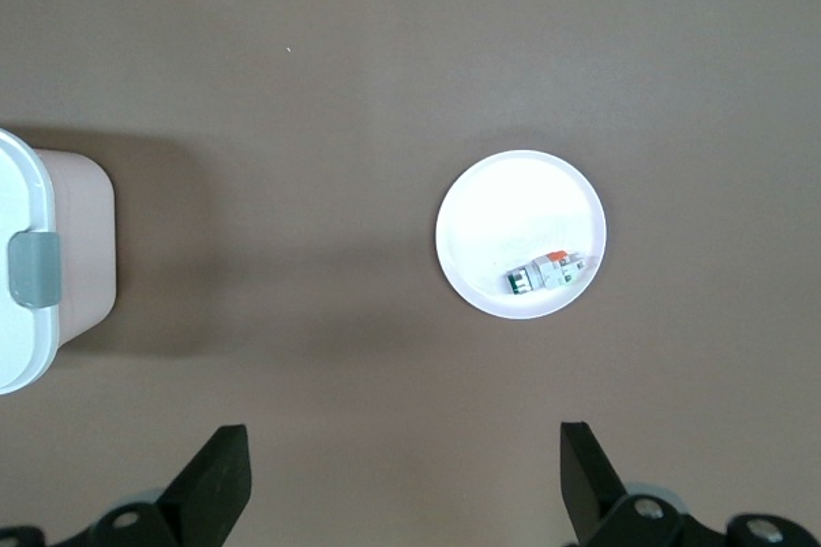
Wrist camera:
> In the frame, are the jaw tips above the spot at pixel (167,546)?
Yes.
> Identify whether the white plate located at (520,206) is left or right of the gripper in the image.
From what I can see, right.
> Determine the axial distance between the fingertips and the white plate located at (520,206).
426 millimetres in the pointing direction.
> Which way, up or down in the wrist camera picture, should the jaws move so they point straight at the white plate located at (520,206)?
The answer is up.
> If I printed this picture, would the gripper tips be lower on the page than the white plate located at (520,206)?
Yes.
